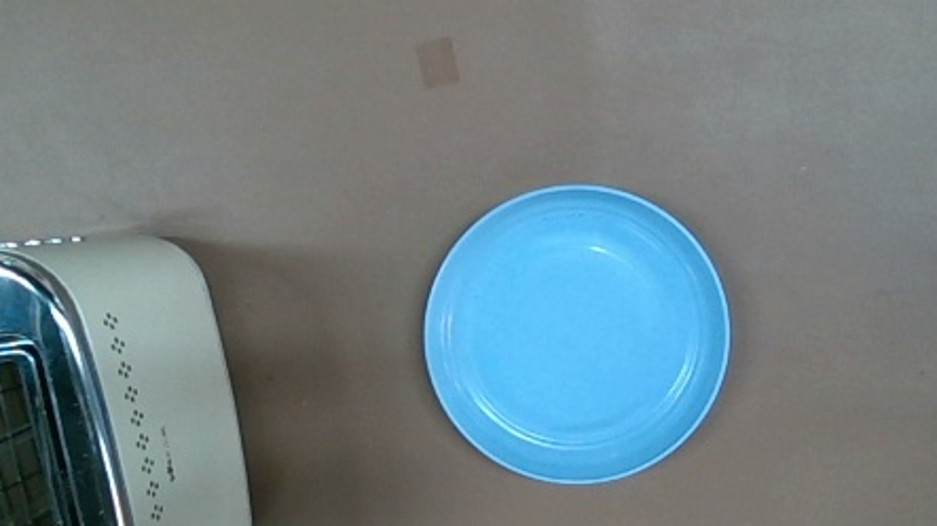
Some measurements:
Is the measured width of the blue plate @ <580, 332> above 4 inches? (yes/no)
yes

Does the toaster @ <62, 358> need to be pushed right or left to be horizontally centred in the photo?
right

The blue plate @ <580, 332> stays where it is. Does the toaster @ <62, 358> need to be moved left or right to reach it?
right

